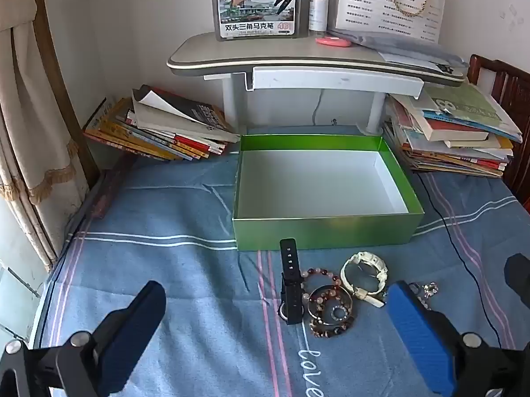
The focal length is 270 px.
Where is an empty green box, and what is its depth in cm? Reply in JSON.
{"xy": [321, 229], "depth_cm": 36.7}
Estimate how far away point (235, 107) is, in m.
0.566
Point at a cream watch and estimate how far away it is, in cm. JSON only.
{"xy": [363, 273], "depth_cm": 37.5}
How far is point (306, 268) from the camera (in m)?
0.383
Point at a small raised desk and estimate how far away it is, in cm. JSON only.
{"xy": [311, 61], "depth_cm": 31.5}
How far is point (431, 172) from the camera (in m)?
0.518
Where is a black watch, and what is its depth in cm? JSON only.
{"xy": [290, 283], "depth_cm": 29.4}
